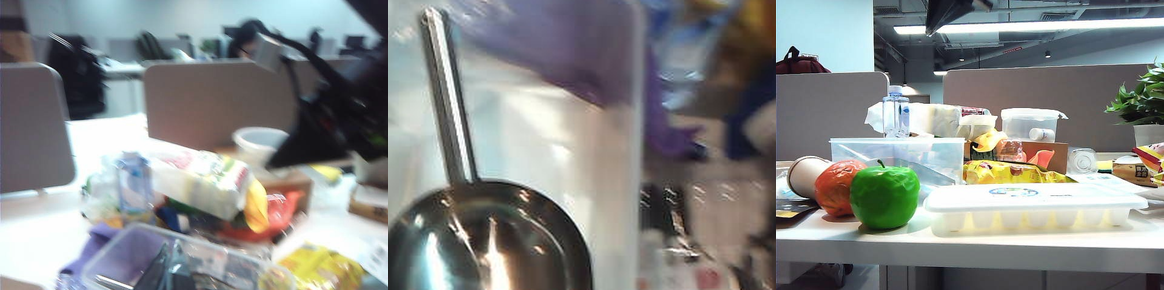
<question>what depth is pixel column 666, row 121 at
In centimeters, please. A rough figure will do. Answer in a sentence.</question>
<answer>The depth of pixel column 666, row 121 is 38cm.</answer>
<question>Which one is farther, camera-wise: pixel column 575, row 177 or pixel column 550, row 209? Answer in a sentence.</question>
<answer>From the camera's viewpoint, the farther of pixel column 575, row 177 and pixel column 550, row 209 is pixel column 575, row 177.</answer>
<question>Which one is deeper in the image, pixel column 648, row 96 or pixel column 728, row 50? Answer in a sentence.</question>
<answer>Comparing how far pixel column 728, row 50 and pixel column 648, row 96 are from the camera, the farther is pixel column 728, row 50.</answer>
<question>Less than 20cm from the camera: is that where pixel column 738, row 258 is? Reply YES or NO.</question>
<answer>NO</answer>
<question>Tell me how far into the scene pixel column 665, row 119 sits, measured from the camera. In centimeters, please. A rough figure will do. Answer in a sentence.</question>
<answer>Pixel column 665, row 119 sits 37cm from the camera.</answer>
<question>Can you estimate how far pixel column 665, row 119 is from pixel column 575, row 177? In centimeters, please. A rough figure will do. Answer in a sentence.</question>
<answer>The distance from pixel column 575, row 177 to pixel column 665, row 119 is 8cm.</answer>
